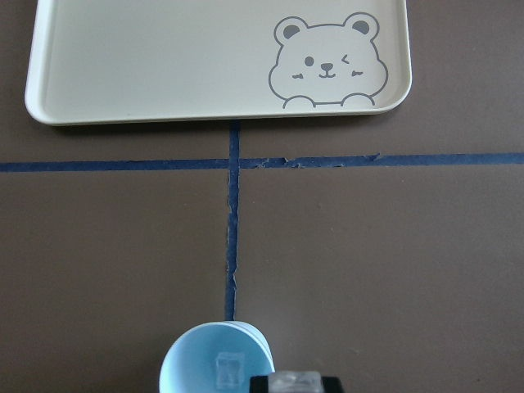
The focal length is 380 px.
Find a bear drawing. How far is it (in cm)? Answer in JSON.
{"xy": [328, 65], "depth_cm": 36.6}
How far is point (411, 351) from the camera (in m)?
0.31
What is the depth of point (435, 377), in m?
0.31
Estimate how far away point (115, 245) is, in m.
0.36
